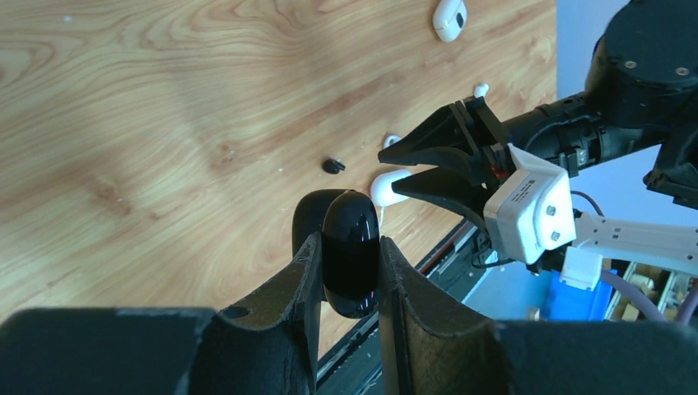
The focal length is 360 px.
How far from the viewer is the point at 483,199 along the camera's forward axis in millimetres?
287

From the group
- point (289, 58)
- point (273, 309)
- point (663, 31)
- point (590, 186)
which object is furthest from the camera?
point (590, 186)

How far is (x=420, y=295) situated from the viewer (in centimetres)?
8.7

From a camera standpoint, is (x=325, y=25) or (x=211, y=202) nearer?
(x=211, y=202)

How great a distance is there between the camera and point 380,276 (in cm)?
12.7

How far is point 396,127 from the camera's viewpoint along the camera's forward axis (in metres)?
0.439

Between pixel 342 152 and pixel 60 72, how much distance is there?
0.798 feet

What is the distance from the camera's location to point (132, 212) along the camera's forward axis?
267 mm

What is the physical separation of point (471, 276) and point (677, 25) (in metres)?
0.521

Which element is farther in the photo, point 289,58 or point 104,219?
point 289,58

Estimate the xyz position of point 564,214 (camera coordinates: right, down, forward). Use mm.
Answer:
(120, 8, 202)

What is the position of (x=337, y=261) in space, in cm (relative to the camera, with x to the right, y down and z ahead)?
(-0.7, 2.3, 13.5)

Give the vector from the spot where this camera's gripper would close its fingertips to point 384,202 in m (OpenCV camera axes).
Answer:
(0.036, -0.015, 0.275)

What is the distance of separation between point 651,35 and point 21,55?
35.6cm

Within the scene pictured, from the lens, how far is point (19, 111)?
21.5cm

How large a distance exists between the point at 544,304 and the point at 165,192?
1.004 meters

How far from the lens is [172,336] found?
3.3 cm

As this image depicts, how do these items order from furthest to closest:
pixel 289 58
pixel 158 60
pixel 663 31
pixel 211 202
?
pixel 289 58
pixel 211 202
pixel 158 60
pixel 663 31

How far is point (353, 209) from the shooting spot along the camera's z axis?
13.8cm

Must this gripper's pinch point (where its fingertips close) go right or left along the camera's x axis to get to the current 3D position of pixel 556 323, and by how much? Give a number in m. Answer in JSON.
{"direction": "right", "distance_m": 0.021}

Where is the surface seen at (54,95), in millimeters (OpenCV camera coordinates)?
(-191, -67, 223)

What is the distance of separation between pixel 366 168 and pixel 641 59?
274mm

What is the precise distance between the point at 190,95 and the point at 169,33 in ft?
0.147

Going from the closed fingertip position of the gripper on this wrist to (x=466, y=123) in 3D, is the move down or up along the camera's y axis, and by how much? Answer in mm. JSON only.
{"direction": "up", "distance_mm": 78}

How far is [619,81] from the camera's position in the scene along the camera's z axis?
0.642 ft

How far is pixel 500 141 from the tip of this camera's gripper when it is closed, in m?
0.148

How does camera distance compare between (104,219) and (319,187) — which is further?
(319,187)
